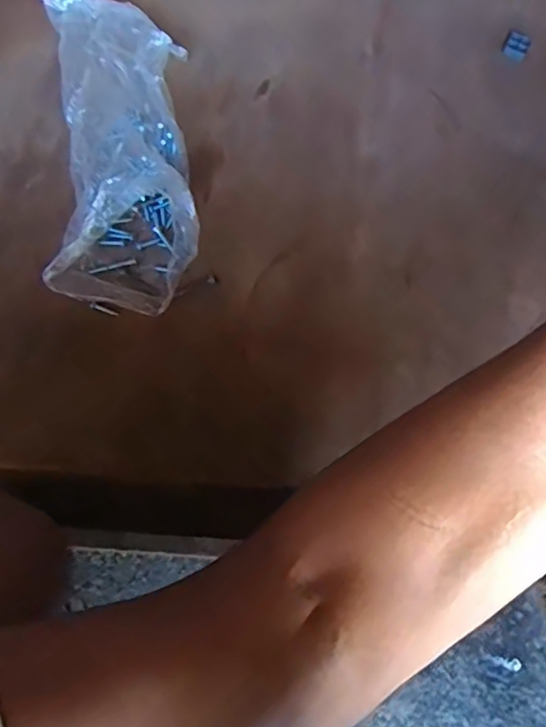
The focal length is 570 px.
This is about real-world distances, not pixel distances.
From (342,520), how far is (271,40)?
0.414 m

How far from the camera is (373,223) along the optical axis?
0.391m

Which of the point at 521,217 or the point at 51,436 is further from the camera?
the point at 521,217

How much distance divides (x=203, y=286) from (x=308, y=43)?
245mm

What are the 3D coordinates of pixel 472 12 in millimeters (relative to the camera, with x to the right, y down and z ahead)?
(174, -307, 469)

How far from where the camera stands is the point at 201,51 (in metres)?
0.452

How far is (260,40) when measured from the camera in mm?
473

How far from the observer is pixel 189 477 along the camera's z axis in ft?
1.114

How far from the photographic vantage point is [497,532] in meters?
0.222

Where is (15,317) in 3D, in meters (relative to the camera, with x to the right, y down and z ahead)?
(-0.161, -0.030, 0.371)

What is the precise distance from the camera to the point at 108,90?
40.3cm

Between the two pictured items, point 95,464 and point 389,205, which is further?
point 389,205

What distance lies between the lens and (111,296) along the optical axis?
37.0 cm

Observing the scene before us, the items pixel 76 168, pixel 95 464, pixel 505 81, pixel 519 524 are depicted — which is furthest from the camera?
pixel 505 81

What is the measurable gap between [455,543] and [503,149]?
32.9 cm

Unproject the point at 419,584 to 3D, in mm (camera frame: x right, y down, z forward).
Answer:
(57, 85, 225)

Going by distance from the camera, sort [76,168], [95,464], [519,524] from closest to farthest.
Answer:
1. [519,524]
2. [95,464]
3. [76,168]

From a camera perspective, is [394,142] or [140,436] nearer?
[140,436]

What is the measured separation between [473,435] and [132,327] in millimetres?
225

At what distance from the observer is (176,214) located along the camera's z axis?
1.170 feet

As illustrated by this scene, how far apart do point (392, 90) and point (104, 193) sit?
24.4 centimetres

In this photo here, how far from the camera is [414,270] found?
379mm

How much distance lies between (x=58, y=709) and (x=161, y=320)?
0.750ft
